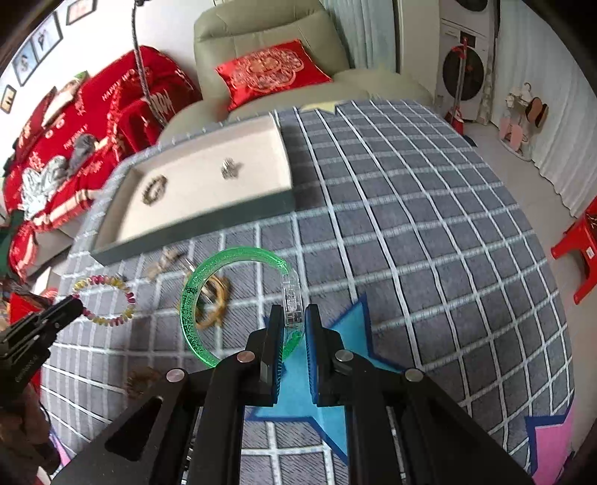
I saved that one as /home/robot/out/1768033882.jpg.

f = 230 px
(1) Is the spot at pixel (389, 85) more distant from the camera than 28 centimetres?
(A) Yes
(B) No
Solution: (A)
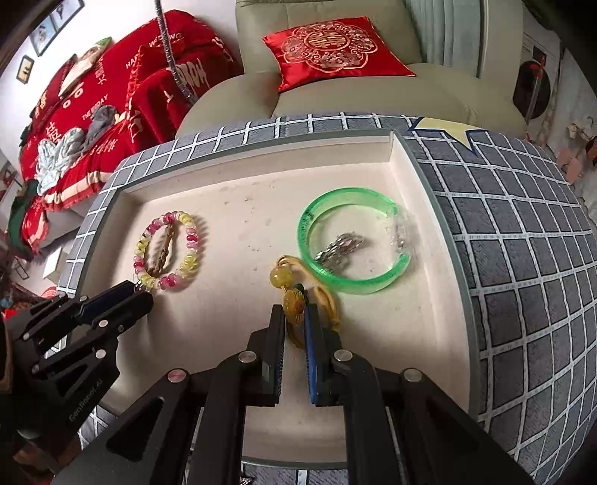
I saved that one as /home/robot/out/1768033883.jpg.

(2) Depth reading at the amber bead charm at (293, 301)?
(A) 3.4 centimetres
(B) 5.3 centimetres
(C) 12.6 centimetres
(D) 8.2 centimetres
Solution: (C)
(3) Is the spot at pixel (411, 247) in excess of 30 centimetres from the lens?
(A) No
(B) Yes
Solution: (A)
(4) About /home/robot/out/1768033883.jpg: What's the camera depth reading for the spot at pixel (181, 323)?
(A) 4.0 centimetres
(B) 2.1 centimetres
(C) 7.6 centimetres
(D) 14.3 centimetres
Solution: (D)
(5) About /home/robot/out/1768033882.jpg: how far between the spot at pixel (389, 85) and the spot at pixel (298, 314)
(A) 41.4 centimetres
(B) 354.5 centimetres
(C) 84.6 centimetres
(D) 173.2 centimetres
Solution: (C)
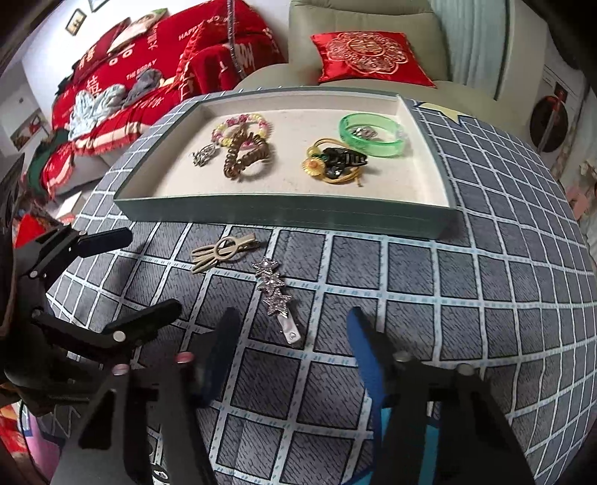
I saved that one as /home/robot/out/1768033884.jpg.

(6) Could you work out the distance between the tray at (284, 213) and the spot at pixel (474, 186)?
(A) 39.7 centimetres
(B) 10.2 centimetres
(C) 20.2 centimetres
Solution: (C)
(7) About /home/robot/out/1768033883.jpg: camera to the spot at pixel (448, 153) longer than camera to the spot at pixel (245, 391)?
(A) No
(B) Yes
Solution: (B)
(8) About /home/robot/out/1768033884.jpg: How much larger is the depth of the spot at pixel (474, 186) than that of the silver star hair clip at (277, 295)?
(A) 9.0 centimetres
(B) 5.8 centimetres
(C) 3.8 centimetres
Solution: (C)
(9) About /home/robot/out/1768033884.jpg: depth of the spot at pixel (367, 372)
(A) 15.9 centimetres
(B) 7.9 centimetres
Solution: (B)
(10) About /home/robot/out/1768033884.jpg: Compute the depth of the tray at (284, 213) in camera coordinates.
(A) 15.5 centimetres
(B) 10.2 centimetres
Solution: (A)
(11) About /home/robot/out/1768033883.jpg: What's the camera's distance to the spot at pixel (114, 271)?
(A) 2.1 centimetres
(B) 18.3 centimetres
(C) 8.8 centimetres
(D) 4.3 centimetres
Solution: (B)
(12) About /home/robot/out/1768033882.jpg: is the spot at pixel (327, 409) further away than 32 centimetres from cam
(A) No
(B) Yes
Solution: (A)
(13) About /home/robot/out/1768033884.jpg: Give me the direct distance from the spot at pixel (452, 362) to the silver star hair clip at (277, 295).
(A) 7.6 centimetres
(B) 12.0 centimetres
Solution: (B)
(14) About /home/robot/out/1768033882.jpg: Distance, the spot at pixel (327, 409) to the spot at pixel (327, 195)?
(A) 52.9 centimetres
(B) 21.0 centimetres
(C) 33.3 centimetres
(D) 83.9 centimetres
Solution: (B)
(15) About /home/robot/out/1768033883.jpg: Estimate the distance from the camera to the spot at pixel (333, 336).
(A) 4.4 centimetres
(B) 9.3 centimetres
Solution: (B)
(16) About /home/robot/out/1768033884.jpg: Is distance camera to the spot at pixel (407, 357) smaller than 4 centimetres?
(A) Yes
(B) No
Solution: (B)
